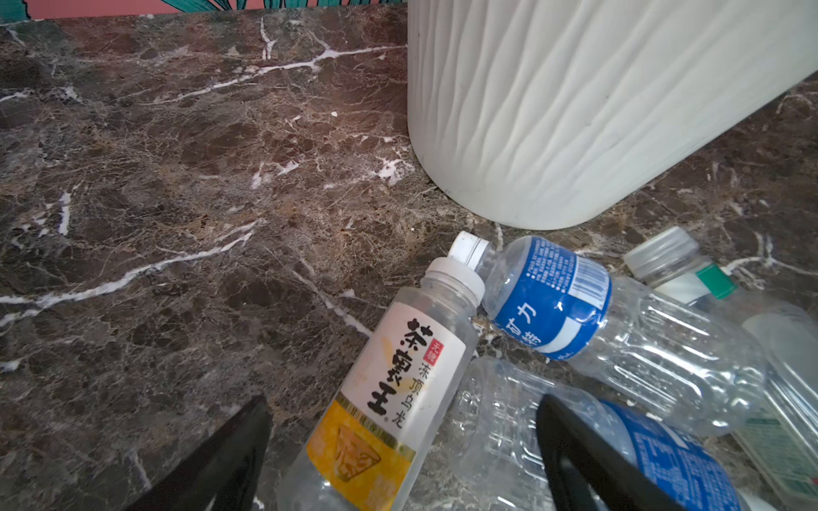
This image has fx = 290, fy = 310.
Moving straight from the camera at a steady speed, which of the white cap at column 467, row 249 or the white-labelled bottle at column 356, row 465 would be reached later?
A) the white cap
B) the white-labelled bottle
A)
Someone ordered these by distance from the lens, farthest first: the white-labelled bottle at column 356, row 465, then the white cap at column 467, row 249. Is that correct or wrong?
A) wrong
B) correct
A)
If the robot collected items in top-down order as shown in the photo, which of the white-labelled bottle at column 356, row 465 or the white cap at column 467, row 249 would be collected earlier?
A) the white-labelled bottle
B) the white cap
B)
